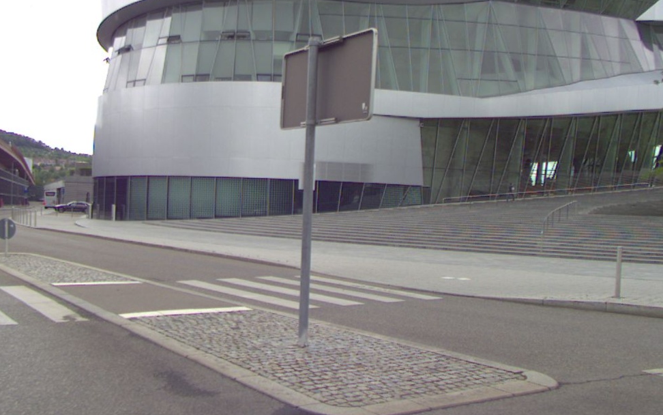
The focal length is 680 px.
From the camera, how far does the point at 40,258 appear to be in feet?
55.7

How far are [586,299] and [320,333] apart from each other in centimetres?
622

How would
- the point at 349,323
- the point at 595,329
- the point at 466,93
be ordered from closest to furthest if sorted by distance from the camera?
the point at 349,323 → the point at 595,329 → the point at 466,93

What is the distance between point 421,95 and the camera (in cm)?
6055

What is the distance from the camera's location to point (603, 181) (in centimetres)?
7161

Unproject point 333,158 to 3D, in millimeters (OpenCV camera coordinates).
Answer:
(18, -3907, 57625)

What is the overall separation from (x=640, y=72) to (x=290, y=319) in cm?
7344

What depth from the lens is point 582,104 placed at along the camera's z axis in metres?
68.4

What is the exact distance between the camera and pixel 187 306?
389 inches

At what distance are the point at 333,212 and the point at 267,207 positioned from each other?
5623mm

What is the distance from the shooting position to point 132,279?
13.1 meters

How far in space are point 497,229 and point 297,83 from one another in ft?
109

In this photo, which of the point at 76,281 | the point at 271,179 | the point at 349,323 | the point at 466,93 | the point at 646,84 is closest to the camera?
the point at 349,323

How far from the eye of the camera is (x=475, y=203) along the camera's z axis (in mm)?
57737

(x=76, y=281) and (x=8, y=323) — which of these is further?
(x=76, y=281)

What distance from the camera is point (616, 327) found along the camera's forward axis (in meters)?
10.3

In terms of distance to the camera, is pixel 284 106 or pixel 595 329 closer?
pixel 284 106

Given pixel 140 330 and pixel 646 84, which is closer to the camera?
pixel 140 330

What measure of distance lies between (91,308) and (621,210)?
154 ft

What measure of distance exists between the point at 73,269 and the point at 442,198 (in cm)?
5242

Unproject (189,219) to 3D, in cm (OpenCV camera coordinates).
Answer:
(-1150, 91, 5370)

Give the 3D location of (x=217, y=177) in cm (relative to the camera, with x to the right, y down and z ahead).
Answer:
(-951, -245, 5593)

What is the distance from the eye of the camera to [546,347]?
28.2 ft
